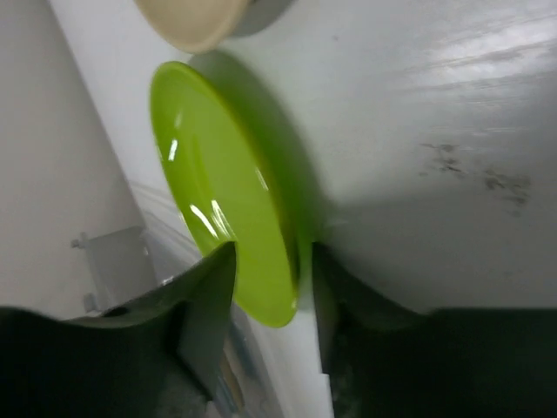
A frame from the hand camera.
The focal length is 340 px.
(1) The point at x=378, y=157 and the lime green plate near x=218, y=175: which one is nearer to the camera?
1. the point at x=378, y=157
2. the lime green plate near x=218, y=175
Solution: 1
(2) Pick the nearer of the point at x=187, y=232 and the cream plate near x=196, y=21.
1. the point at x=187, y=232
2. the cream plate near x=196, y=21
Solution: 2
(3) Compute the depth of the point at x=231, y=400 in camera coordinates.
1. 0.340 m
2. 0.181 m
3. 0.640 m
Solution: 1
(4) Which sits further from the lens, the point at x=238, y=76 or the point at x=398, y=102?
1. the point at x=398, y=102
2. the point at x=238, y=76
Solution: 2
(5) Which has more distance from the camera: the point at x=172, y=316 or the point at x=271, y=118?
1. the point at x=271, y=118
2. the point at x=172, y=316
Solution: 1
